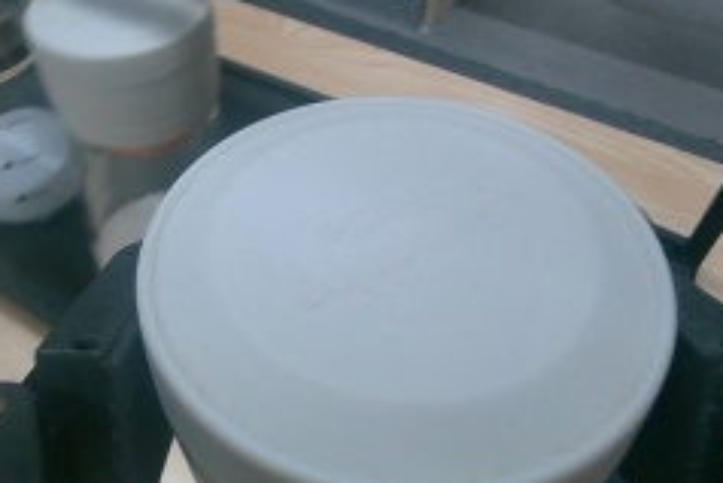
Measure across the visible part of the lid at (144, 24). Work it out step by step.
Actual size: about 6.0 cm
Edges: (25, 24), (211, 24)
Apparent size = 211 - 25 = 186 px
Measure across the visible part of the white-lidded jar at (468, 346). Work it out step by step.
Actual size: about 5.3 cm
Edges: (147, 346), (672, 346)
Apparent size = 672 - 147 = 525 px
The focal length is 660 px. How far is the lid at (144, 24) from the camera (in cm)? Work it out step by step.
Distance = focal length * actual size / apparent size = 660 * 6.0 / 186 = 21.3 cm
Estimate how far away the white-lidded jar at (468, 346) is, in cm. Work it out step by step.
Distance = focal length * actual size / apparent size = 660 * 5.3 / 525 = 6.7 cm
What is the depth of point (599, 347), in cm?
6.6
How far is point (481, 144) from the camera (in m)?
0.086
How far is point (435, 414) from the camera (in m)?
0.060
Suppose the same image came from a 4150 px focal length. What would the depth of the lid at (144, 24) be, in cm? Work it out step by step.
Distance = focal length * actual size / apparent size = 4150 * 6.0 / 186 = 133.9 cm
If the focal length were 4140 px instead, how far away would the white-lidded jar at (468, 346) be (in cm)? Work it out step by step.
Distance = focal length * actual size / apparent size = 4140 * 5.3 / 525 = 41.8 cm
